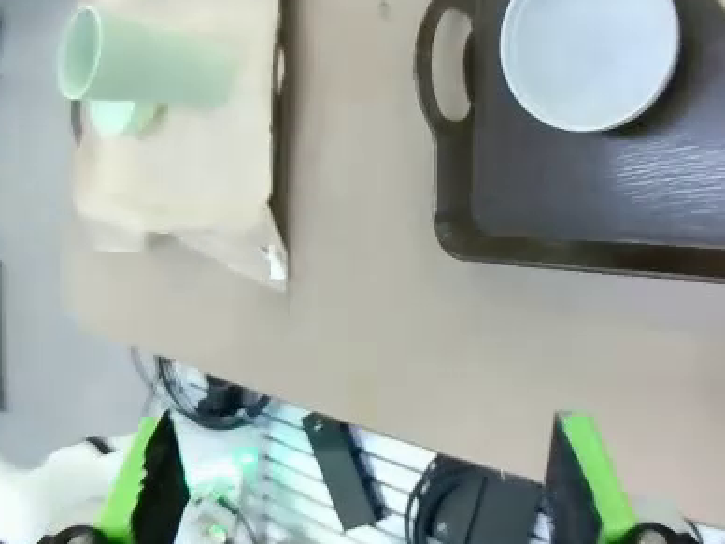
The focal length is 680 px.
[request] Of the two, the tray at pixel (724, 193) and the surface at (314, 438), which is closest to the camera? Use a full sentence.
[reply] Checking the tray at pixel (724, 193) against the surface at (314, 438), the one with less depth is the tray at pixel (724, 193).
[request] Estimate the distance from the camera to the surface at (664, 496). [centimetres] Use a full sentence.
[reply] Measured from the camera, the surface at (664, 496) is 40.8 centimeters away.
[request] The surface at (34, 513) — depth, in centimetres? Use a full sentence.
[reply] The surface at (34, 513) appears at a camera distance of 65.5 centimeters.
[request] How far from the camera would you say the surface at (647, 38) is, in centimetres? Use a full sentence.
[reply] Relative to the camera, the surface at (647, 38) sits at a depth of 37.2 centimeters.
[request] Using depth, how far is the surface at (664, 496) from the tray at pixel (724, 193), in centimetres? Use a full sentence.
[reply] The 3D distance between the surface at (664, 496) and the tray at pixel (724, 193) comes to 20.2 centimeters.
